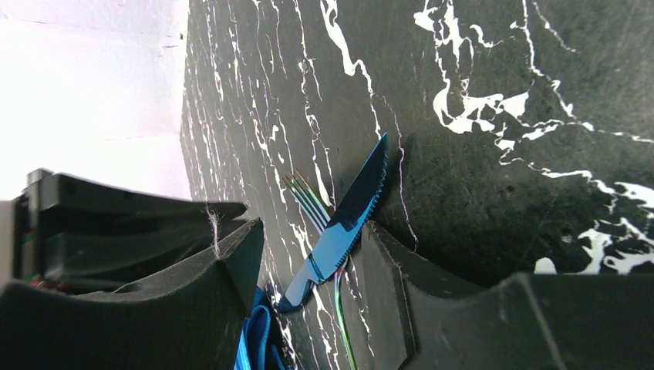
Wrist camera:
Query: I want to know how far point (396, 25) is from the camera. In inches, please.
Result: About 4.7 in
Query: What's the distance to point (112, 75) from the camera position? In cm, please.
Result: About 63.2 cm
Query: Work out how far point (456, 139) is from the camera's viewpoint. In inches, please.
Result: About 4.1 in
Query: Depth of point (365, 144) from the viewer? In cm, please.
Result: About 14.8 cm
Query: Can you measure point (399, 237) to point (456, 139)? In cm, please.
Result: About 5.0 cm
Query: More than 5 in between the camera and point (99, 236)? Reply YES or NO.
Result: YES
